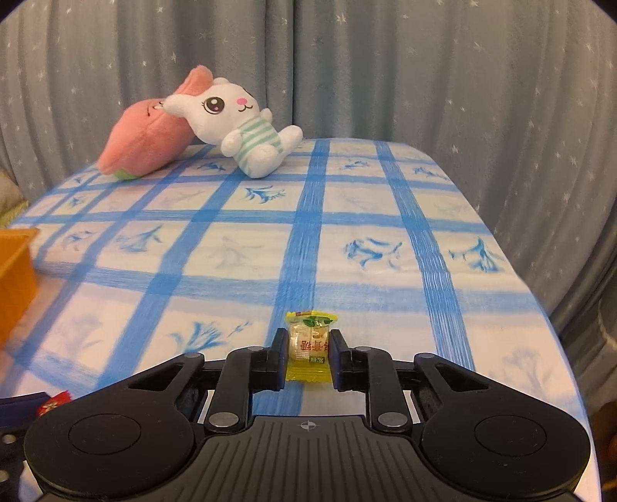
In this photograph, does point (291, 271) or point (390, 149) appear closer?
point (291, 271)

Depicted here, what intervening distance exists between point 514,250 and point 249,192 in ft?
2.920

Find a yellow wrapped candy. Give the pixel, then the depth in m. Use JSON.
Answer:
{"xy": [309, 350], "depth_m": 0.138}

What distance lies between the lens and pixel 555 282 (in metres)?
0.720

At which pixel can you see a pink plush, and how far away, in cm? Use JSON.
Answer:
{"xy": [147, 143], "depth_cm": 36.9}

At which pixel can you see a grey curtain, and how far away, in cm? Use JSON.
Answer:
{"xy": [424, 77], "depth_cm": 49.9}

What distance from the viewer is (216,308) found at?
0.693 feet

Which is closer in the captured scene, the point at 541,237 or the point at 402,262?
the point at 402,262

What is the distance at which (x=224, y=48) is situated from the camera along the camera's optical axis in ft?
1.434

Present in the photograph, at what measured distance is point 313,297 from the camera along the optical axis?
22.0 cm

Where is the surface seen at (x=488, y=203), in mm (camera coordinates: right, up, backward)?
(490, 173, -661)

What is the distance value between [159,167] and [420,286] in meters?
0.456

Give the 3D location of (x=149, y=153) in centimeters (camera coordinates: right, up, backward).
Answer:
(-25.2, 18.1, -38.3)

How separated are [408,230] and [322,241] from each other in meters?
0.094

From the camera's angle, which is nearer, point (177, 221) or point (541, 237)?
point (177, 221)

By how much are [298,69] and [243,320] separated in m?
0.549

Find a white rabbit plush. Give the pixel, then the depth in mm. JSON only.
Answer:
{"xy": [239, 128], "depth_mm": 346}

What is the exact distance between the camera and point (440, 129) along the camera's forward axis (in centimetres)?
57.3

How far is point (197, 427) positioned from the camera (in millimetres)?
55

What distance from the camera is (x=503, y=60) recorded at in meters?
0.396

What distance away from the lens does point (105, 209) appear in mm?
347
